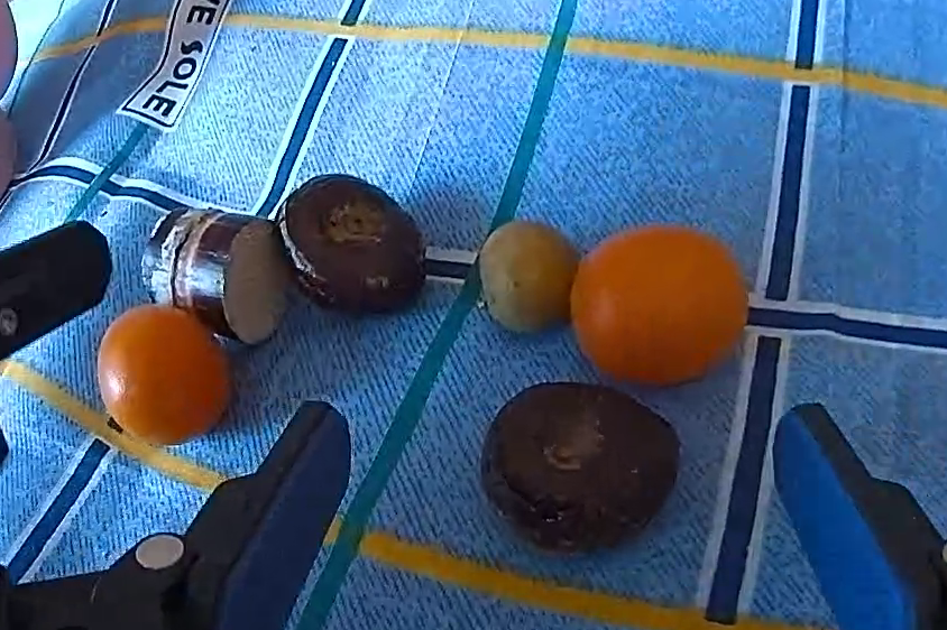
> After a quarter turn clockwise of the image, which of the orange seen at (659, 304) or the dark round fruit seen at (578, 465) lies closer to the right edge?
The orange
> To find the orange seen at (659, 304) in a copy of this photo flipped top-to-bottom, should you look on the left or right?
Right
